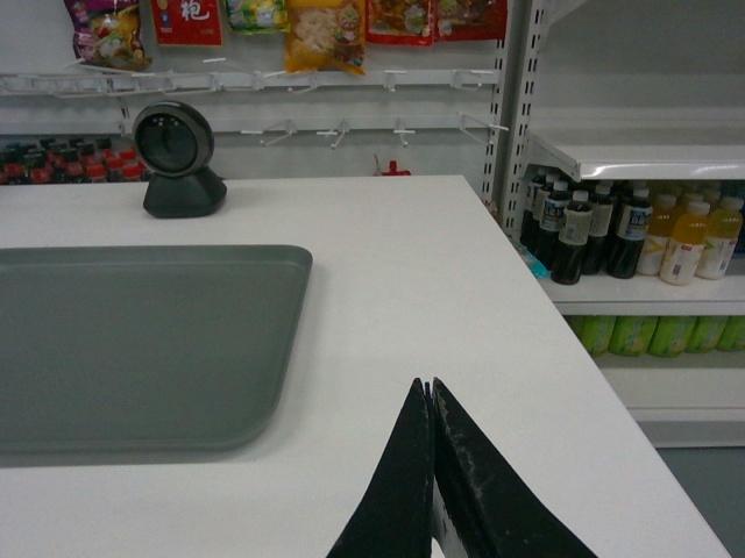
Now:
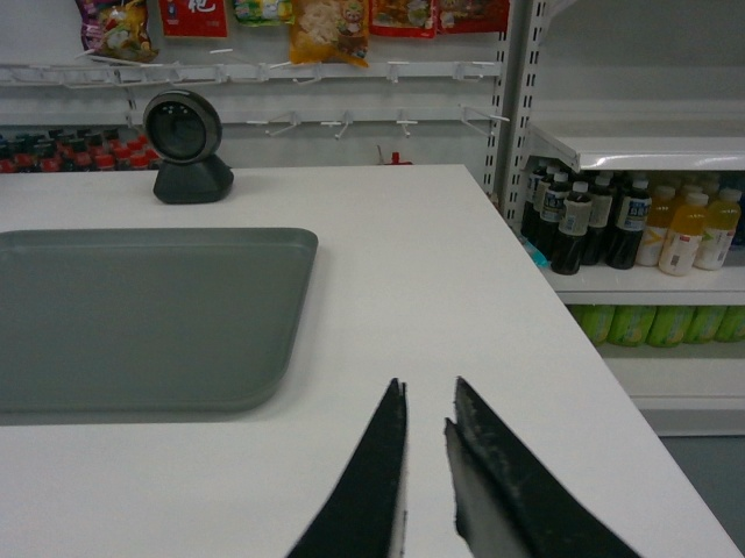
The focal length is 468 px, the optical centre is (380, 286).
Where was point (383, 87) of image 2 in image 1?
[380, 95]
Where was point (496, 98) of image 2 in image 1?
[494, 106]
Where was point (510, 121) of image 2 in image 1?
[509, 130]
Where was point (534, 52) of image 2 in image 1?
[533, 60]
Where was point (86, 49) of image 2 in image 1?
[78, 58]
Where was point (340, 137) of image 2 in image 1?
[336, 147]
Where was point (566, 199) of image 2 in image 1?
[566, 208]
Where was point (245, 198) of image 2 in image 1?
[238, 211]
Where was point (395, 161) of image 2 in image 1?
[392, 169]
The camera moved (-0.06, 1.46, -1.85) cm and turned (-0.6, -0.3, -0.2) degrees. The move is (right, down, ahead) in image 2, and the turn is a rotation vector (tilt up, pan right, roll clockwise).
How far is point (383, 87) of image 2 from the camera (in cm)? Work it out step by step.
Match in image 1: (380, 95)
Lens distortion: small
Without the rotation = (380, 95) rotated by (0.6, 0.3, 0.2) degrees = (383, 89)
Shift in y = 89 − 87 = 2 px, too small to triangulate
Depth by eye ≈ 112.8 cm
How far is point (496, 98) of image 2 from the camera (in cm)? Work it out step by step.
Match in image 1: (494, 106)
Lens distortion: small
Without the rotation = (494, 106) rotated by (0.6, 0.3, 0.2) degrees = (498, 101)
Shift in y = 101 − 98 = 3 px, too small to triangulate
Depth by eye ≈ 115.6 cm
